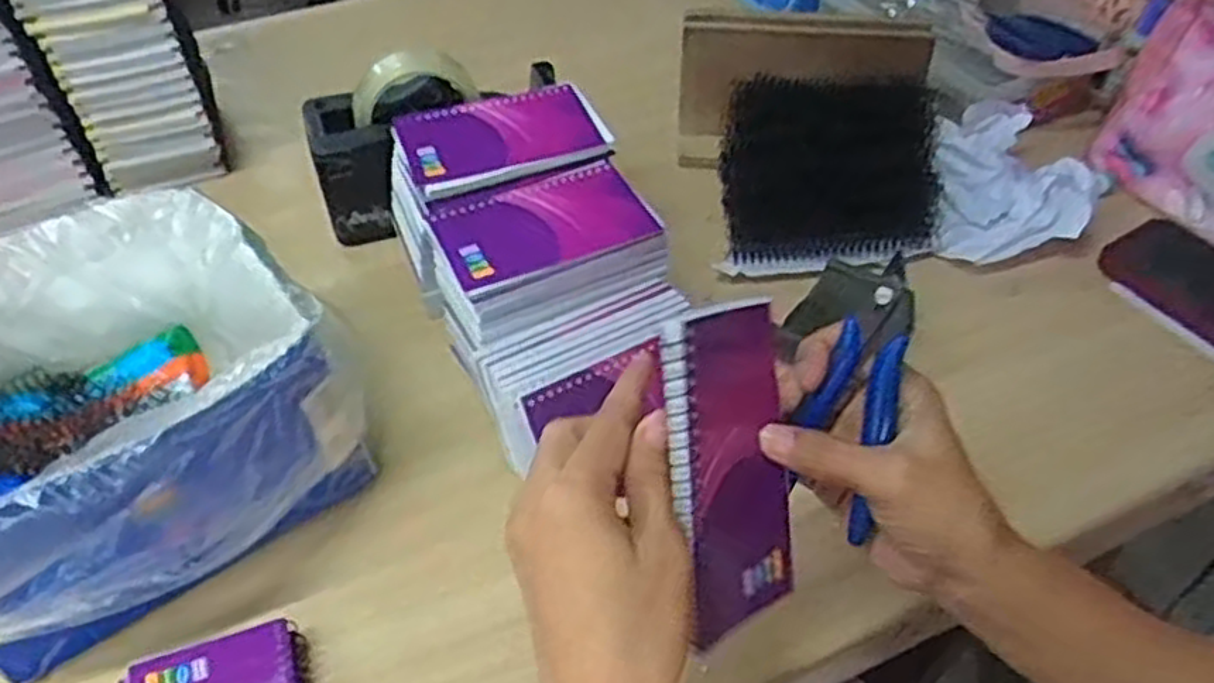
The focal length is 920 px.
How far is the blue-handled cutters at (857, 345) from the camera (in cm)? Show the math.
Edge pixels: (898, 253), (856, 546)
True size ≈ 12.9 cm
Size in pixels = √((898 - 856)² + (546 - 253)²) = 296 px
Distance = focal length · true size / size in pixels = 920 · 12.9 / 296 = 40.1 cm
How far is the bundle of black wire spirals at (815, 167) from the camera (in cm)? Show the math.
Edge pixels: (718, 175), (937, 175)
True size ≈ 17.3 cm
Size in pixels = 937 - 718 = 219 px
Distance = focal length · true size / size in pixels = 920 · 17.3 / 219 = 72.7 cm
